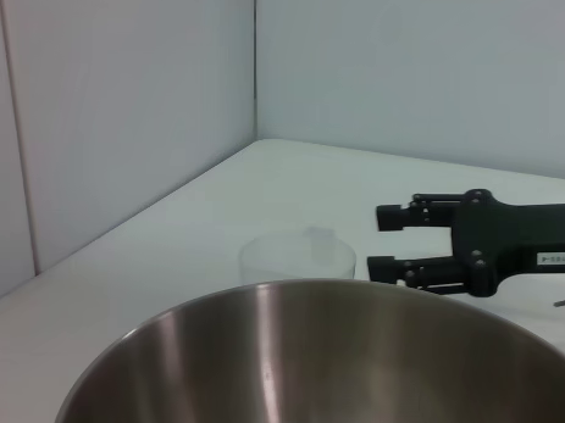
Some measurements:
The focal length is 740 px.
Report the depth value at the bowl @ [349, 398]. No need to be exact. 39 centimeters, roughly.
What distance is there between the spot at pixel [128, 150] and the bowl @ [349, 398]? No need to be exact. approx 35 centimeters
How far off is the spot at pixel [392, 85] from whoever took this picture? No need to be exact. Maybe 81 centimeters.
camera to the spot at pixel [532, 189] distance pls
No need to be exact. Its depth is about 74 centimeters.
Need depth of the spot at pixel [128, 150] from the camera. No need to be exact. Its depth is about 65 centimeters.
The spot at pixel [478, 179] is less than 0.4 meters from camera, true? No
